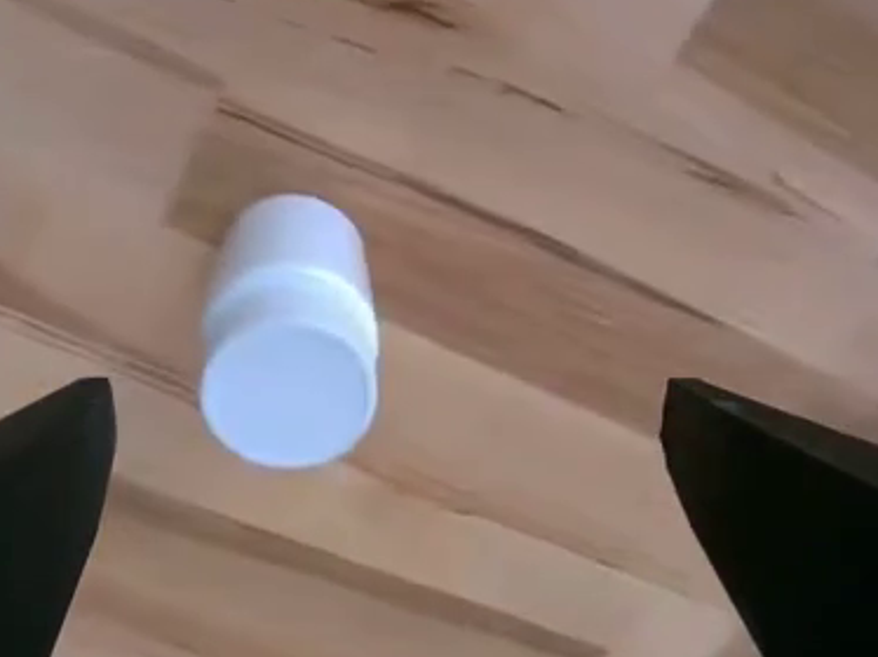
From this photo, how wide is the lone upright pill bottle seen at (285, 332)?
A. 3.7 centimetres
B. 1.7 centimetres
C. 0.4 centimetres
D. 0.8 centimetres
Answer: A
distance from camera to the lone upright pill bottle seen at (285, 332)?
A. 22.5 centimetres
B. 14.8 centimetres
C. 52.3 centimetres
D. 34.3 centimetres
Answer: B
